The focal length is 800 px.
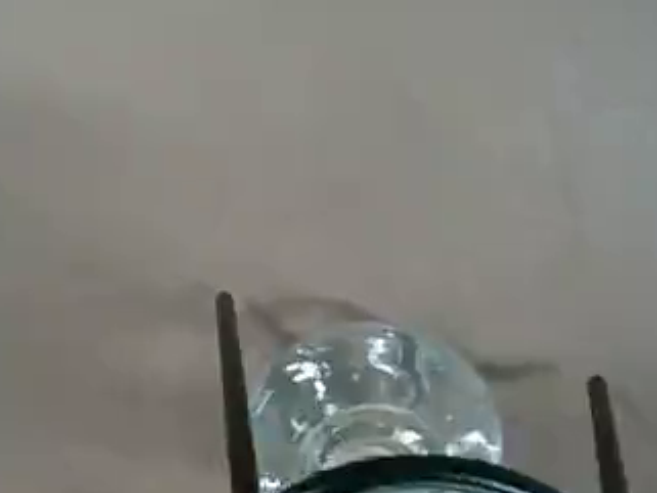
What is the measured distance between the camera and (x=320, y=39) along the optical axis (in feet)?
0.828

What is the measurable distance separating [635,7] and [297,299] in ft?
0.437

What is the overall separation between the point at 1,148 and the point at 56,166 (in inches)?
0.73

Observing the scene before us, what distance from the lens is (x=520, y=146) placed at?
0.259 metres

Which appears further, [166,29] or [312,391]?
[166,29]

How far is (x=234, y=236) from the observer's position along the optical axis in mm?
259

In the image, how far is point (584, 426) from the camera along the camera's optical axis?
10.74 inches

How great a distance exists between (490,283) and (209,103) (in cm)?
10.6

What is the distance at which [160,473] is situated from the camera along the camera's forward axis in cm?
26.9

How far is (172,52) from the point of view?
251 millimetres

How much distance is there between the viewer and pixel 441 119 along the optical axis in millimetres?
257

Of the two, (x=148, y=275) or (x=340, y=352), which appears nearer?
(x=340, y=352)

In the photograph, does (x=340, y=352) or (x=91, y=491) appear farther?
(x=91, y=491)

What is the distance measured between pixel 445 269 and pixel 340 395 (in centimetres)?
6.2

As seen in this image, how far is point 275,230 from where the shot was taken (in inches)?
10.22

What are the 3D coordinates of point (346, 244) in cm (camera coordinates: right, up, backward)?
(0.5, 0.0, -26.1)

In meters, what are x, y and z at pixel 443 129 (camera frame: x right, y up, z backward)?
(0.035, 0.035, -0.258)
